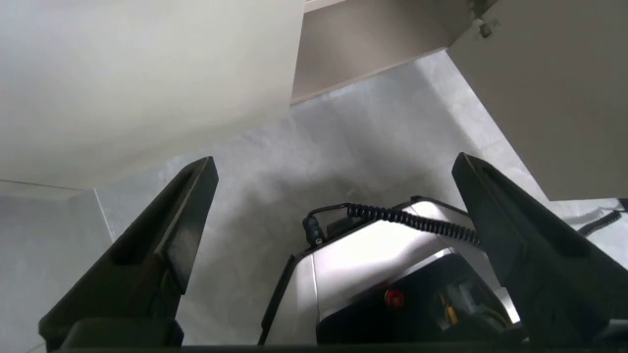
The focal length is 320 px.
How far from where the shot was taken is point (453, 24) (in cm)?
58.3

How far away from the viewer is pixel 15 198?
434mm

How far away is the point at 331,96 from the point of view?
2.338ft

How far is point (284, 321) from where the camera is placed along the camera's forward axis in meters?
0.494

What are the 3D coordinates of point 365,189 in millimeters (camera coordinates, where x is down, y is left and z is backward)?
(22, -116, -717)

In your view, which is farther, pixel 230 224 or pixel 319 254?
pixel 230 224

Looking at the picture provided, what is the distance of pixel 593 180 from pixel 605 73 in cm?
18.6

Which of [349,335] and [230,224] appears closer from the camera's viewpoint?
[349,335]

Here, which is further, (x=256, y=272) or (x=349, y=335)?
(x=256, y=272)

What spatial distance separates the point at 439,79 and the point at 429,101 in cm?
5.9

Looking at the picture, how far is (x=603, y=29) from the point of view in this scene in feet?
1.269

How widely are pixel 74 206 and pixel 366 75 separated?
581mm

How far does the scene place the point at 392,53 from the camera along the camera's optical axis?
0.619 metres

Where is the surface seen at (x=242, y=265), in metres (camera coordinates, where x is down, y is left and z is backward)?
(0.180, 0.148, -0.673)

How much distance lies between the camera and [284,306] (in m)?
0.496

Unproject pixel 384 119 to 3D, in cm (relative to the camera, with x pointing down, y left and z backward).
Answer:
(-13.8, -16.0, -72.7)

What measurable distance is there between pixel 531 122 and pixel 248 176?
533 millimetres

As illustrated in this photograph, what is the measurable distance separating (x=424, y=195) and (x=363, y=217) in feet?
0.976

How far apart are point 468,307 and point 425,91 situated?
1.583ft

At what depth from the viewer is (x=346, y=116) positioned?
2.342 ft

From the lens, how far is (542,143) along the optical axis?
1.793 ft
